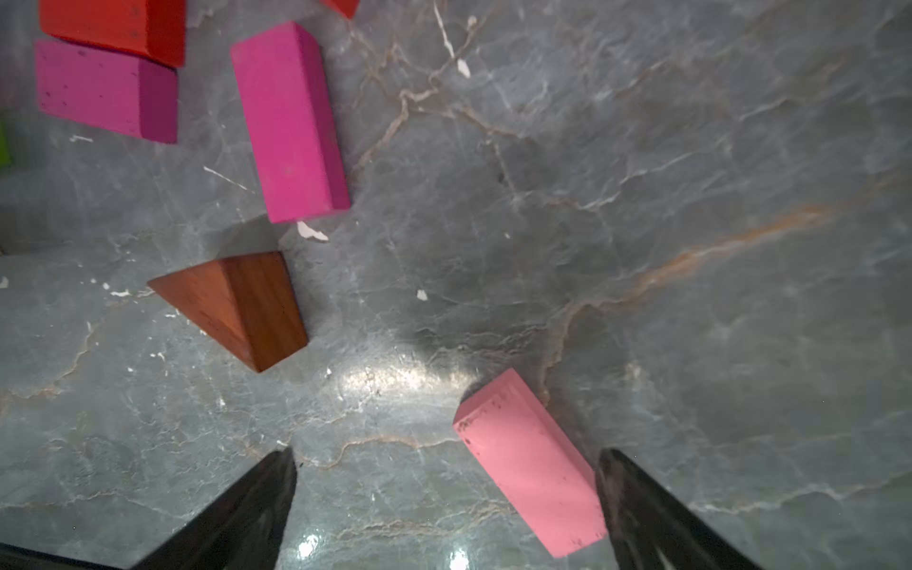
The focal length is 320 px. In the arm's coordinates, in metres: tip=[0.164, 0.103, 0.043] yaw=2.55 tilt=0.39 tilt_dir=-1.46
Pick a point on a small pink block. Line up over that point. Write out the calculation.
Small pink block: pixel (280, 74)
Where the gripper would land: (464, 420)
Gap right in the image ≈ -0.067 m
Gap up in the image ≈ 0.114 m
Image right, in the arm's axes = (cos(yaw), sin(yaw)) = (cos(2.55), sin(2.55)) = (-0.830, 0.558)
Image up, in the arm's axes = (-sin(yaw), cos(yaw)) = (-0.558, -0.830)
Move = gap right · image right + gap up · image up = -0.067 · (-0.830, 0.558) + 0.114 · (-0.558, -0.830) = (-0.008, -0.132) m
New position = tip + move = (0.164, 0.103) + (-0.008, -0.132) = (0.156, -0.029) m
Distance to move = √((-0.008)² + (-0.132)²) = 0.132 m
Lined up already (within 0.02 m)? 0.132 ≥ 0.02, so no
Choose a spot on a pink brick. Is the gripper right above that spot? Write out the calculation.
Pink brick: pixel (109, 90)
Where the gripper would land: (464, 420)
Gap right in the image ≈ -0.150 m
Gap up in the image ≈ 0.116 m
Image right, in the arm's axes = (cos(yaw), sin(yaw)) = (cos(2.55), sin(2.55)) = (-0.830, 0.558)
Image up, in the arm's axes = (-sin(yaw), cos(yaw)) = (-0.558, -0.830)
Move = gap right · image right + gap up · image up = -0.150 · (-0.830, 0.558) + 0.116 · (-0.558, -0.830) = (0.060, -0.180) m
New position = tip + move = (0.164, 0.103) + (0.060, -0.180) = (0.224, -0.077) m
Distance to move = √(0.060² + (-0.180)²) = 0.190 m
Lined up (within 0.02 m)? 0.190 ≥ 0.02, so no
